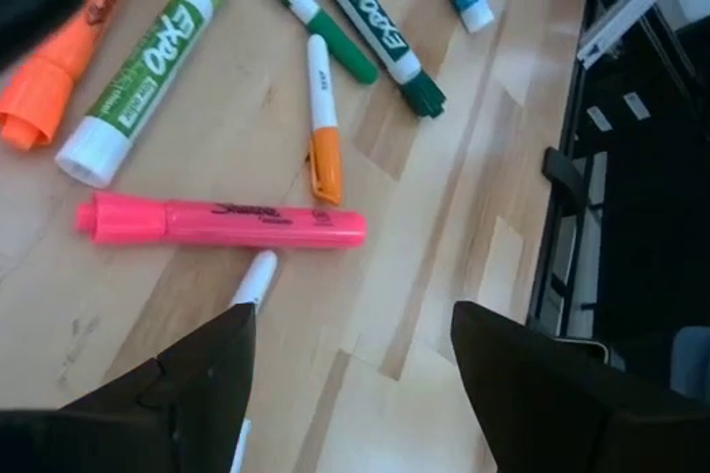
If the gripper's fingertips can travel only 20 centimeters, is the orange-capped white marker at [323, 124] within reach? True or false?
True.
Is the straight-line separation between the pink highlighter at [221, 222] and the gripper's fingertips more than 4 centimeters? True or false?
True.
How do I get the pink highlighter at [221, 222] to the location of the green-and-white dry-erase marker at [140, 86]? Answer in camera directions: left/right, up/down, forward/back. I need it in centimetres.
2.6 centimeters left / 4.8 centimeters up / 1.3 centimeters back.
